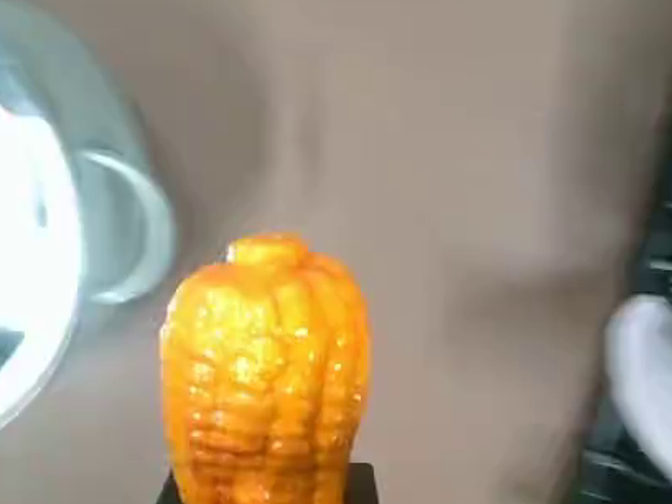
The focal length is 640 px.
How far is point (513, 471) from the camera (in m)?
0.461
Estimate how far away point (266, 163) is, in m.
0.412
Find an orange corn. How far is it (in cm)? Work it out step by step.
Location: (266, 343)
Edge pixels: (170, 448), (350, 448)
Span in the image = 350 − 170 = 180 px
True span ≈ 3.6 cm
Distance = focal length × true span ÷ span in the image = 640 × 3.6 ÷ 180 = 12.8 cm
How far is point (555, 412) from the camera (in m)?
0.450
